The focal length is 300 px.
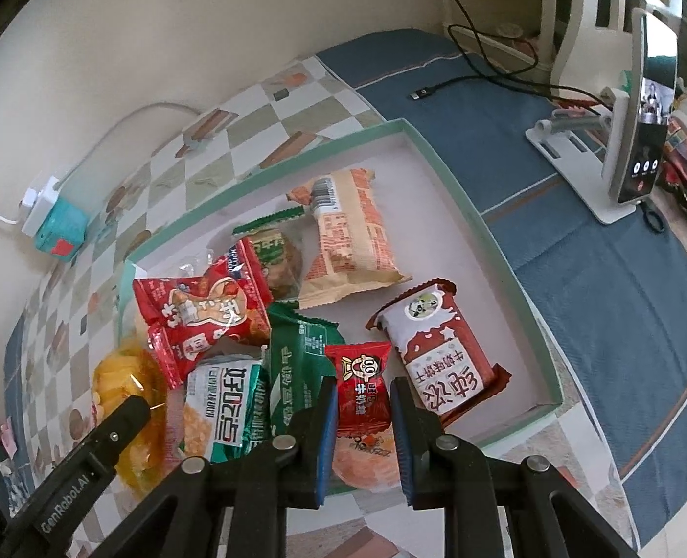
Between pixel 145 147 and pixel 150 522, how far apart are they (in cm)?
51.9

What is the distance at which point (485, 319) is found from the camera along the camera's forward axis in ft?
0.540

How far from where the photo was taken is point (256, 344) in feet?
0.545

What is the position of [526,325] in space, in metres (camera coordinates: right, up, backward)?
(0.101, -0.024, -0.144)

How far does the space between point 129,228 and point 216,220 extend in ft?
0.589

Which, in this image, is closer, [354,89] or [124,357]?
[124,357]

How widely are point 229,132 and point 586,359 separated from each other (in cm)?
42.4

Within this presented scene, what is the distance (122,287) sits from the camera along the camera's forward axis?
231 mm

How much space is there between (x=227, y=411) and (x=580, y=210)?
277 millimetres

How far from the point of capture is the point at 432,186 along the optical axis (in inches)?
8.31

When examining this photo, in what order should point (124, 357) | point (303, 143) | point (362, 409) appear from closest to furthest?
point (362, 409), point (124, 357), point (303, 143)

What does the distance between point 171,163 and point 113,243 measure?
0.442ft

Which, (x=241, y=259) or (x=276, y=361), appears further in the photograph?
(x=241, y=259)

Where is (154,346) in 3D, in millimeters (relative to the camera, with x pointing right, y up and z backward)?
(-114, -38, -151)

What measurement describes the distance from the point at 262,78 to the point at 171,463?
47.4 centimetres

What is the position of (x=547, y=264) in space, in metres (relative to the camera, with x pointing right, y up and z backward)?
(0.137, 0.013, -0.170)

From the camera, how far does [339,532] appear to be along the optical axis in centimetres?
13.5

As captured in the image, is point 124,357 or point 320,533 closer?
point 320,533

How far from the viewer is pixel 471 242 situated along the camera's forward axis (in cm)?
18.4

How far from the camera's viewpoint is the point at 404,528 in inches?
5.03

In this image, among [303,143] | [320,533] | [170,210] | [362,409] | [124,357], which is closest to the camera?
[362,409]

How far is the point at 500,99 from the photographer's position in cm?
24.4

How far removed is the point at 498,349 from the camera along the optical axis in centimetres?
15.6
